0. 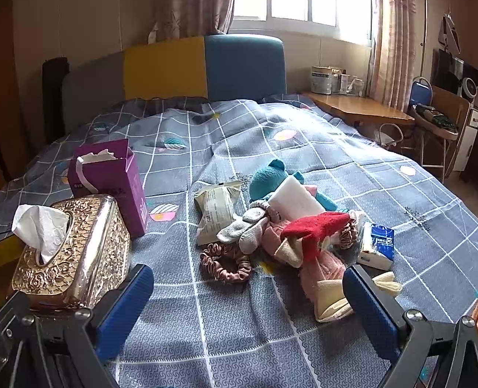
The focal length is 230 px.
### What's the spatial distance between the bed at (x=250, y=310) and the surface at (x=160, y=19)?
130.3 cm

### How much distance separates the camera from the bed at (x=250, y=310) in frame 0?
23.8 cm

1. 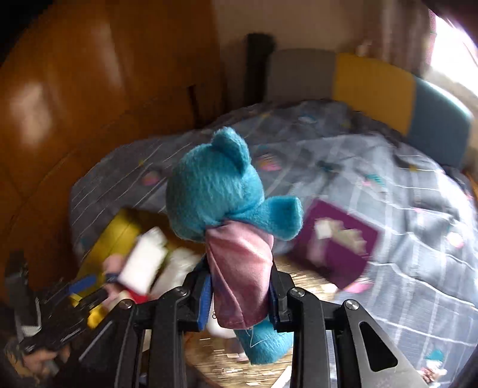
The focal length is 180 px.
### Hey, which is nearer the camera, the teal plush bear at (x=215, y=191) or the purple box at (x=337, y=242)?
the teal plush bear

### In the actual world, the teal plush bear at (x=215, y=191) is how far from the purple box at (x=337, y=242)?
15.3 cm

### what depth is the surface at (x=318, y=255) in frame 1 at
18.7 cm

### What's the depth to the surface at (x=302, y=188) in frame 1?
41.8 cm

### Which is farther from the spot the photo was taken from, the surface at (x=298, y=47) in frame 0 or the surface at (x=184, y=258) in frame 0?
the surface at (x=298, y=47) in frame 0

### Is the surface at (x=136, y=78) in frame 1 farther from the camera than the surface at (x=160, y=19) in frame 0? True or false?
false

